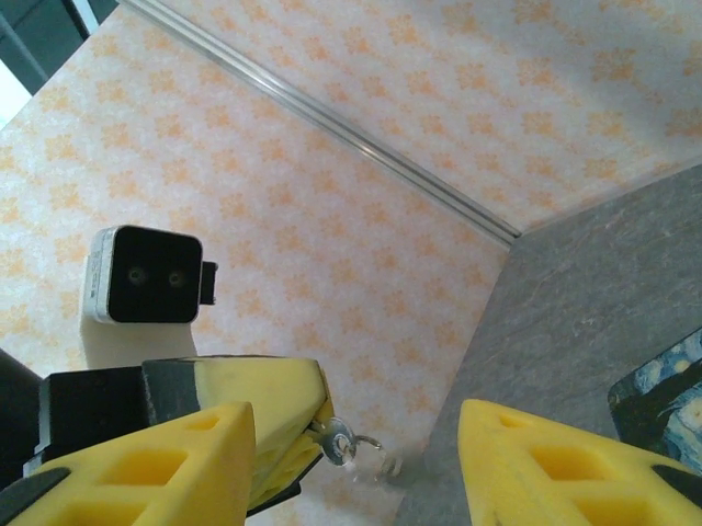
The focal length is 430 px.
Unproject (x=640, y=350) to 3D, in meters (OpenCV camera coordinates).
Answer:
(0.307, 0.098, 0.458)

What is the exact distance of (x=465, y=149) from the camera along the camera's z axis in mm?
786

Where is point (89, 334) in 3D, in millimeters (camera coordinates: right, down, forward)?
(-111, 31, 177)

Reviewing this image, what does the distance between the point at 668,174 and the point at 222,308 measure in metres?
0.725

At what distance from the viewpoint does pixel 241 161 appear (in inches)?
33.17

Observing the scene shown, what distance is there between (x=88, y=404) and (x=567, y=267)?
2.190 ft

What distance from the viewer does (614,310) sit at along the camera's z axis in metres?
0.523

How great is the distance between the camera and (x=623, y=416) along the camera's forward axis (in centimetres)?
34.4

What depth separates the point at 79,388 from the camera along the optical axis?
15.5 centimetres

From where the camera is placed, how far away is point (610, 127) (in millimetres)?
593

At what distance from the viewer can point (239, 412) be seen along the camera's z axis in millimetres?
84

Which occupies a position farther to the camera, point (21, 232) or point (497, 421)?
point (21, 232)

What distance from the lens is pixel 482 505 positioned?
0.080m

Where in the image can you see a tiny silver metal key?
(335, 431)

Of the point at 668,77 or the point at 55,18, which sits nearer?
the point at 668,77

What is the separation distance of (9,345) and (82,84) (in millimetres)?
484

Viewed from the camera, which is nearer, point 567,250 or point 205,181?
point 567,250

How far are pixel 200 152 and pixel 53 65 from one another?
9.319 ft
